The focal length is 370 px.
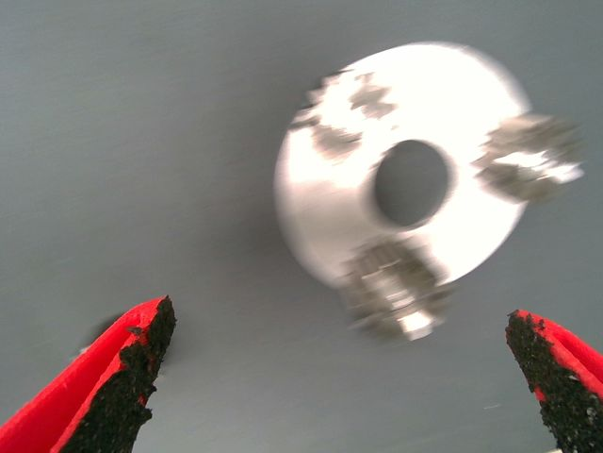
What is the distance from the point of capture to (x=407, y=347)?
0.825 feet

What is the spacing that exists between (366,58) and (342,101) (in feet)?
0.079

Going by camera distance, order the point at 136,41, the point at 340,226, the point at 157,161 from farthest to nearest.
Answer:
1. the point at 340,226
2. the point at 157,161
3. the point at 136,41

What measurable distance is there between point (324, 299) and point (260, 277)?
0.042 m

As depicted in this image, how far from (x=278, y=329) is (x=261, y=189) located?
91 mm

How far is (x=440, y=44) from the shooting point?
174 mm

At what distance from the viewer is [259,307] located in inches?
8.64

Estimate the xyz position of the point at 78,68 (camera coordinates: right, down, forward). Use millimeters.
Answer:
(-99, -70, 157)

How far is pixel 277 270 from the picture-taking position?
0.691 ft

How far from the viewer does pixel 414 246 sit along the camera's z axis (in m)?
0.209

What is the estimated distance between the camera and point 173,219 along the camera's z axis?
19.0 centimetres

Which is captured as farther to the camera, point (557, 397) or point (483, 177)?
point (483, 177)

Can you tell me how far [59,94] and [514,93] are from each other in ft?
0.714

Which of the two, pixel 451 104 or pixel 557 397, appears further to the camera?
pixel 451 104

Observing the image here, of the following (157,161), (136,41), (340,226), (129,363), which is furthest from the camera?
(340,226)

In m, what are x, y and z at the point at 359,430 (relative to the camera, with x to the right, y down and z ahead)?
(0.039, 0.150, 0.274)

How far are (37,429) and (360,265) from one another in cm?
16.1

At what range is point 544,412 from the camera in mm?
85

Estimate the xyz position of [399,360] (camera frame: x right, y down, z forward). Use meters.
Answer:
(0.063, 0.089, 0.254)

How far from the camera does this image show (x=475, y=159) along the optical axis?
19.4cm

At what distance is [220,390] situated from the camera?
24.0cm

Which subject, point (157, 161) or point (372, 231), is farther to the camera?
point (372, 231)

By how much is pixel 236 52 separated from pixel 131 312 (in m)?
0.125
